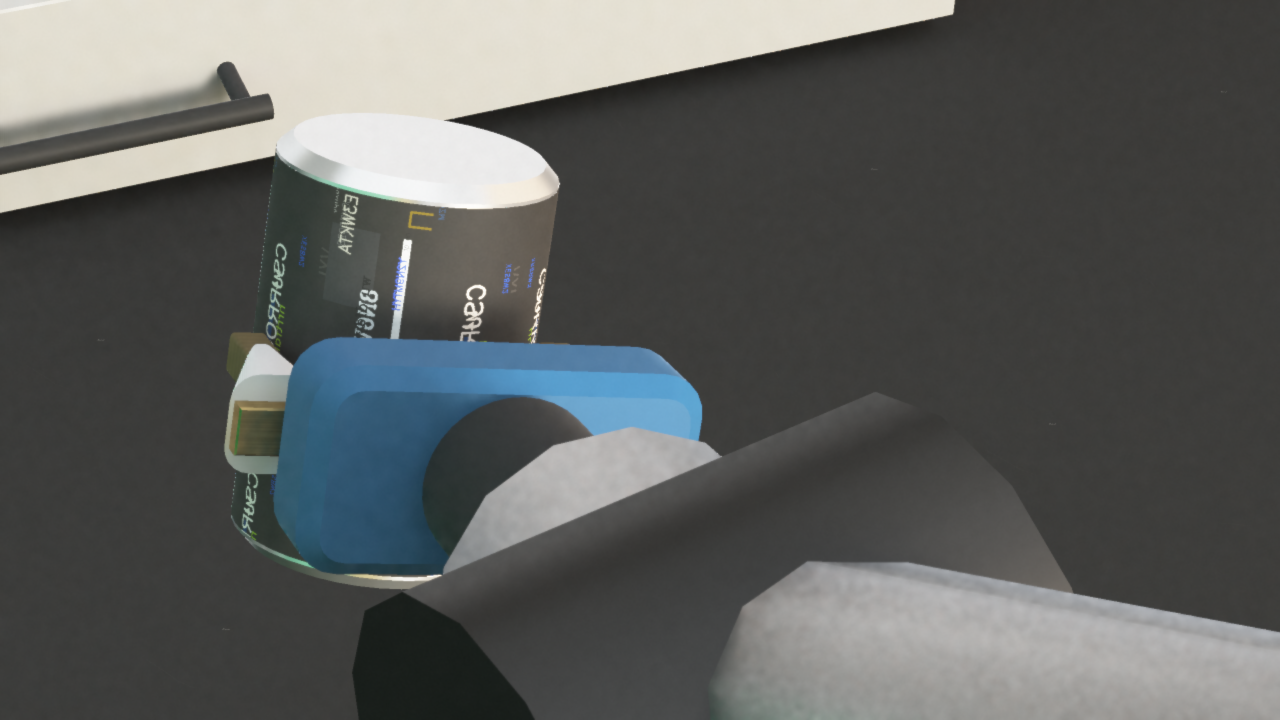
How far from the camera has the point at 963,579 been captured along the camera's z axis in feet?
2.298

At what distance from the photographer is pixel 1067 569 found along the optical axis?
1.430 m

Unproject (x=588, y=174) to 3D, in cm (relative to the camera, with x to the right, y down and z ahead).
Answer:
(-2.2, -8.1, 160.0)

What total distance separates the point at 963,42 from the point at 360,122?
756 millimetres

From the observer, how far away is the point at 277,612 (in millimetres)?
1394

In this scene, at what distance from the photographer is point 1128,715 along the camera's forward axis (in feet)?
2.040

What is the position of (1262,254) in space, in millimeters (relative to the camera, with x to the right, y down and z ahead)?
(268, -45, 1580)

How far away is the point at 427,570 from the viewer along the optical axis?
0.886 metres

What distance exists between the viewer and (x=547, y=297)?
153.8 centimetres

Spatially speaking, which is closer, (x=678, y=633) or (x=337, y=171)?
(x=678, y=633)

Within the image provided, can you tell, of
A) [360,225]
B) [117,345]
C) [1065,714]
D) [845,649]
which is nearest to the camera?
[1065,714]

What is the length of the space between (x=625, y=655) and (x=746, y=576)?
32mm

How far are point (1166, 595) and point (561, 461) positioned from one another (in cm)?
67.2

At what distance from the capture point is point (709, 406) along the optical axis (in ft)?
4.893

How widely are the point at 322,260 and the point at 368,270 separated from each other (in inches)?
0.51

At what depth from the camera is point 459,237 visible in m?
0.923

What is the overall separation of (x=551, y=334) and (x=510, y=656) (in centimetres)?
82.7

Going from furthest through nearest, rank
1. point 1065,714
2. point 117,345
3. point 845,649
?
point 117,345
point 845,649
point 1065,714

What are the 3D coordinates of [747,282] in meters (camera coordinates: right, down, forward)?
(0.045, -0.033, 1.551)

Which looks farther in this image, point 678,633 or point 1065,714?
point 678,633

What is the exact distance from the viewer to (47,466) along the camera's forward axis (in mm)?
1448

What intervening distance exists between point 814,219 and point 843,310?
0.060m

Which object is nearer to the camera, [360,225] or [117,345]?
[360,225]
